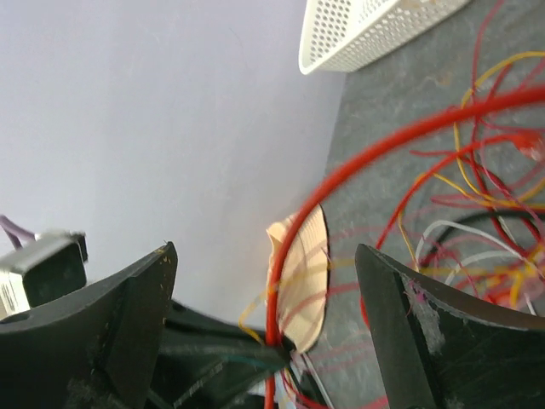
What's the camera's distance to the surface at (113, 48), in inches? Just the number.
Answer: 22.4
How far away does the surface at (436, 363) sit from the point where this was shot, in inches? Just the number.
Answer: 3.1
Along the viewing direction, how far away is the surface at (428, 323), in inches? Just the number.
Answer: 3.2
